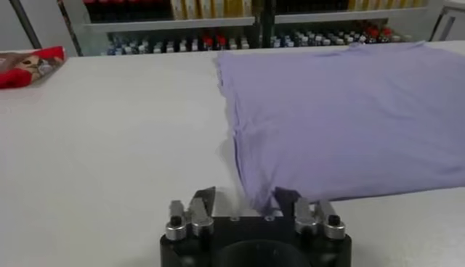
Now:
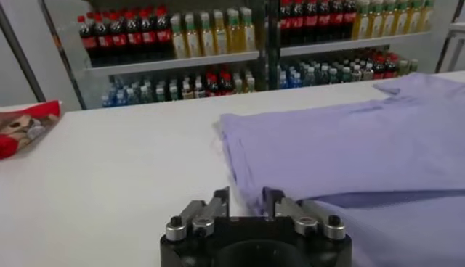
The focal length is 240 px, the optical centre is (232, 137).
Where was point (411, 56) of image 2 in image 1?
[405, 32]
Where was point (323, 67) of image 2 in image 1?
[317, 38]
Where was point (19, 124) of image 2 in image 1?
[30, 62]
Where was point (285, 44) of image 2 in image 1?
[280, 11]
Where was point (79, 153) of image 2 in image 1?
[82, 87]
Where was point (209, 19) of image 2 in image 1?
out of view
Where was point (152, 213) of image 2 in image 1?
[138, 125]
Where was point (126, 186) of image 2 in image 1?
[119, 109]
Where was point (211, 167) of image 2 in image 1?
[187, 100]
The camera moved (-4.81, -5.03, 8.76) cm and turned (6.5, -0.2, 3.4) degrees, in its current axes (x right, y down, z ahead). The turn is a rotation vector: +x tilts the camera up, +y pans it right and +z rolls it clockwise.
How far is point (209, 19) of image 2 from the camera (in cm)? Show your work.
Same point in image 1: out of view, so can't triangulate
Depth ≈ 118.8 cm
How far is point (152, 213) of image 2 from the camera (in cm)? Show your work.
Same point in image 1: (138, 125)
Lens distortion: small
Corrected for the turn = (138, 125) rotated by (-6.5, 0.2, -3.4) degrees = (139, 158)
Disparity in y = 158 − 213 = -55 px
Pixels from centre = 158 − 137 = 21 px
Depth = (focal length × move down − pixels from centre × move ahead) ÷ disparity = (240 × (-5.03) − 21 × 8.76) ÷ (-55) = (-1207.2 − 183.96) ÷ (-55) = -1391.16 ÷ (-55) = 25.3 cm
